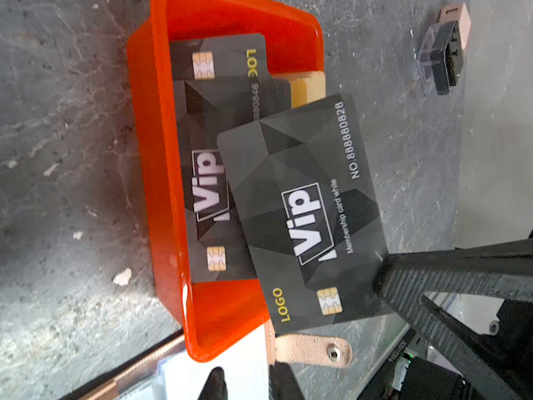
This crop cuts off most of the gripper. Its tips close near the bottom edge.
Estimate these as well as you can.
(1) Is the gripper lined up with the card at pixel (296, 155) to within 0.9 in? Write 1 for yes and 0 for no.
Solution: 0
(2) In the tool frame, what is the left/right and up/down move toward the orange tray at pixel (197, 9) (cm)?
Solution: Aligning the claw with the orange tray at pixel (197, 9) in gripper coordinates takes 1.8 cm left and 9.1 cm up.
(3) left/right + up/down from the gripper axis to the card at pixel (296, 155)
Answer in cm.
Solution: The in-plane displacement from the gripper axis to the card at pixel (296, 155) amounts to 1.9 cm right and 4.5 cm up.
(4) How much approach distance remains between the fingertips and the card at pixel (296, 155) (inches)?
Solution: 2.3 in from the fingertips.
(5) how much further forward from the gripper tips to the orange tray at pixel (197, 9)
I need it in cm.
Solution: The orange tray at pixel (197, 9): 7.9 cm.
